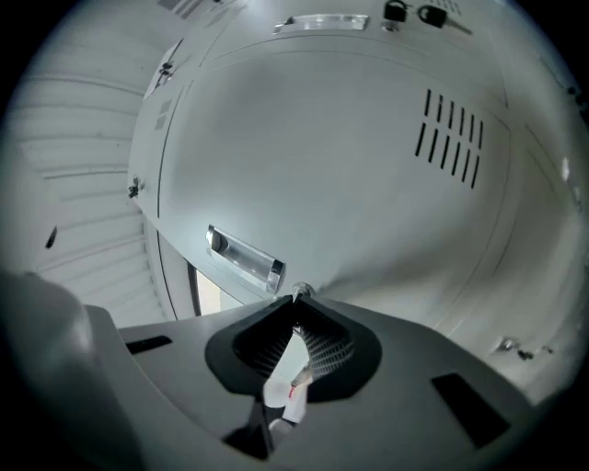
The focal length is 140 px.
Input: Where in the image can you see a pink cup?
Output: I don't see a pink cup.
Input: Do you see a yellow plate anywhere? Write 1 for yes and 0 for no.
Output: 0
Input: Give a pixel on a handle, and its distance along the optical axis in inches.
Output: column 244, row 258, 5.7 inches
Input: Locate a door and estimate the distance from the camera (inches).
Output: column 350, row 183, 3.8 inches
